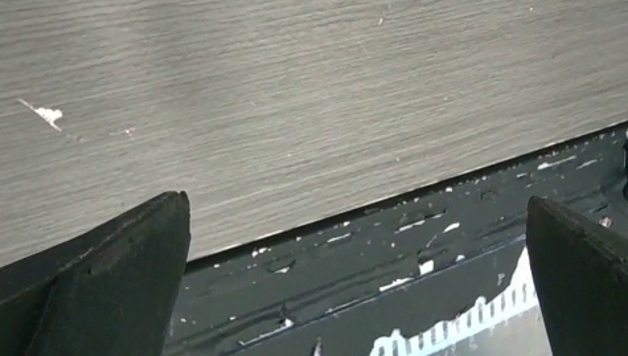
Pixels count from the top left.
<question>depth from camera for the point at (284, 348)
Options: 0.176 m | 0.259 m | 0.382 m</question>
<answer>0.382 m</answer>
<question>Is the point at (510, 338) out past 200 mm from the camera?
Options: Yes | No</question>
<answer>Yes</answer>
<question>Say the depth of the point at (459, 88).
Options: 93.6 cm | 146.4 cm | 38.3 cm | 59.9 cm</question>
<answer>38.3 cm</answer>
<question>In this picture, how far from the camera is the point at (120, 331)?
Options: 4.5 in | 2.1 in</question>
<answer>4.5 in</answer>
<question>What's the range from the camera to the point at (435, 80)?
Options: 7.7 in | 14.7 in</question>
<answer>14.7 in</answer>
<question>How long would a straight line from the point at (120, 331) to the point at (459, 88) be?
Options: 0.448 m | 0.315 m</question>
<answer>0.315 m</answer>
